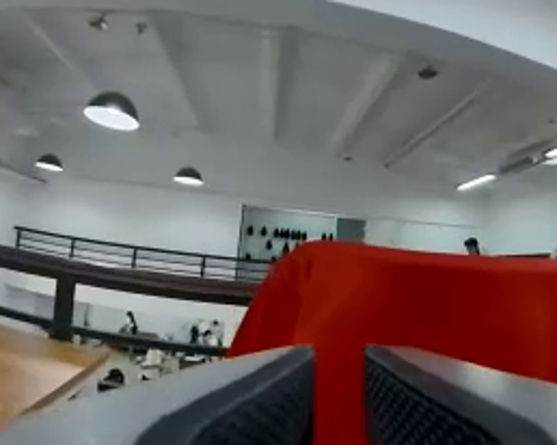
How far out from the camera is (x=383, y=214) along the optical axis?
741.6 centimetres

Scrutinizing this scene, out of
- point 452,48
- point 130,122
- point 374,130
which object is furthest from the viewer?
point 374,130

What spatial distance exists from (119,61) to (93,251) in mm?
4564

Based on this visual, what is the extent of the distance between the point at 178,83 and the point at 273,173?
305.7cm

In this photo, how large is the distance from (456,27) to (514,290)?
1.599 meters

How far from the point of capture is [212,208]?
7196 mm

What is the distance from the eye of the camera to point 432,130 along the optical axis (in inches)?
203.32

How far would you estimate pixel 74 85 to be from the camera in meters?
4.911

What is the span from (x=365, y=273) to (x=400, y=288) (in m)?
0.026

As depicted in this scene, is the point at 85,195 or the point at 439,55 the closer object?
the point at 439,55

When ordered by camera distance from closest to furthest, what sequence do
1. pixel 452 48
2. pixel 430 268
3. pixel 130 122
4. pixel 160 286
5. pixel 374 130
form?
1. pixel 430 268
2. pixel 160 286
3. pixel 452 48
4. pixel 130 122
5. pixel 374 130

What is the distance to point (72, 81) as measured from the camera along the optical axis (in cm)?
476.4

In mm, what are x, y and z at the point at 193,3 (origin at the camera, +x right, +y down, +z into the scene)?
(-435, -1007, 1331)

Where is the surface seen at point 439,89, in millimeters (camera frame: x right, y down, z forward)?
(2343, -1963, 4152)

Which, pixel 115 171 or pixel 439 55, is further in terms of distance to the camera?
pixel 115 171

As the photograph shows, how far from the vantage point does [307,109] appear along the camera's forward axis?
5.635 m

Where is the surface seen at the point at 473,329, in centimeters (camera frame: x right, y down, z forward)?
(13.4, 7.9, 20.0)

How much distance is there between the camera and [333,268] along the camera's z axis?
0.234 metres

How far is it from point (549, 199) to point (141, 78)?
798.5cm

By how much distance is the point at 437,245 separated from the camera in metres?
7.337

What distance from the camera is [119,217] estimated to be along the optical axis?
22.788ft

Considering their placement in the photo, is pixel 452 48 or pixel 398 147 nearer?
pixel 452 48

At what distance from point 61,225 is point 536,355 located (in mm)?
8194
